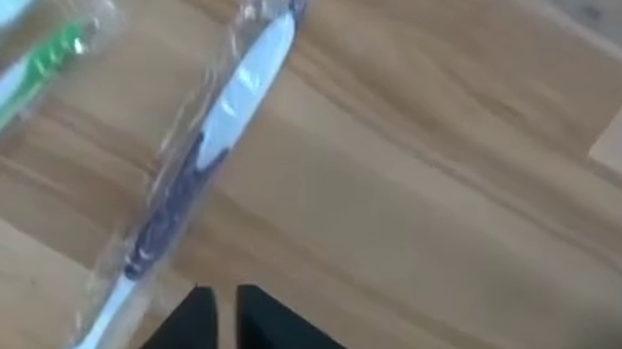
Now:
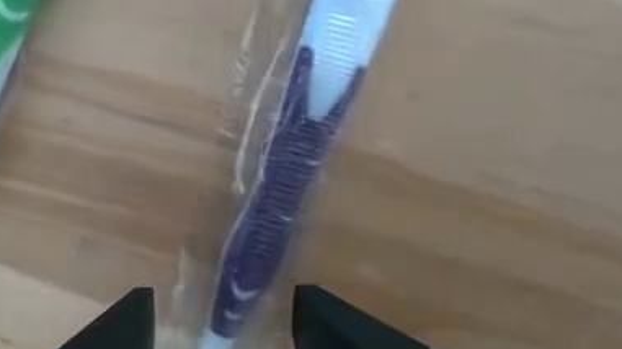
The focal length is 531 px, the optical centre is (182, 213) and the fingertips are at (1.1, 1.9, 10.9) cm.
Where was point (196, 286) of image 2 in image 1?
[116, 247]
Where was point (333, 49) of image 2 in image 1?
[214, 137]
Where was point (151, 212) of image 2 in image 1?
[96, 200]
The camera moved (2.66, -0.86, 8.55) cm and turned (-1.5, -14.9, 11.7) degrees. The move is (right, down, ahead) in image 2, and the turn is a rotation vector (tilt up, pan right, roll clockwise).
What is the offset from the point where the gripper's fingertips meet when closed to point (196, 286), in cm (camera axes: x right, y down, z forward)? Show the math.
Same point in image 1: (116, 247)
Lens distortion: small
Corrected for the turn = (116, 247) rotated by (1.5, 14.9, -11.7) degrees = (261, 232)
Disparity in x = 261 - 196 = 65 px
Pixels from centre = 261 - 182 = 79 px
Depth = (focal length * move right - pixels from centre * move ahead) / disparity = (531 * 2.66 - 79 * 8.55) / 65 = (1412.46 - 675.45) / 65 = 737.01 / 65 = 11.3 cm
Right of the camera = (x - centre x) * depth / focal length = (196 - 182) * 11.3 / 531 = 0.3 cm
Down from the camera = (y - centre y) * depth / focal length = (286 - 213) * 11.3 / 531 = 1.6 cm
Offset = (right, down, depth) - fingertips = (0.3, 1.6, 11.3) - (1.1, 1.9, 10.9) = (-0.8, -0.3, 0.4) cm
Between the fingers? yes
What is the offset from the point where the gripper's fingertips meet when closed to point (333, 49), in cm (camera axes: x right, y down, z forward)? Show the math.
Same point in image 1: (214, 137)
Lens distortion: small
Corrected for the turn = (214, 137) rotated by (1.5, 14.9, -11.7) degrees = (339, 99)
Disparity in y = 99 - 49 = 50 px
Pixels from centre = 99 - 213 = -114 px
Depth = (focal length * move down - pixels from centre * move ahead) / disparity = (531 * (-0.86) - (-114) * 8.55) / 50 = (-456.66 - (-974.7)) / 50 = 518.04 / 50 = 10.4 cm
Right of the camera = (x - centre x) * depth / focal length = (333 - 182) * 10.4 / 531 = 3.0 cm
Down from the camera = (y - centre y) * depth / focal length = (49 - 213) * 10.4 / 531 = -3.2 cm
Offset = (right, down, depth) - fingertips = (3.0, -3.2, 10.4) - (1.1, 1.9, 10.9) = (1.9, -5.1, -0.5) cm
Between the fingers? no
